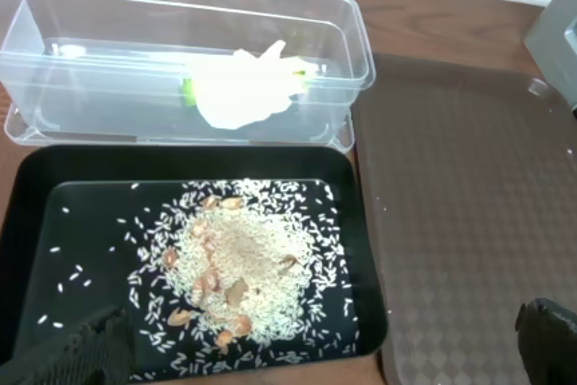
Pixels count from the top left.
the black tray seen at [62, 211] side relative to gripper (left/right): left
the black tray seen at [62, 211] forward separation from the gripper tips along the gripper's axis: 23 cm
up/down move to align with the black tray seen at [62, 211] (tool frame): 11 cm down
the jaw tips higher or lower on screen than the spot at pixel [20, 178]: lower
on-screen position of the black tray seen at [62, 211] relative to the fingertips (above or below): above
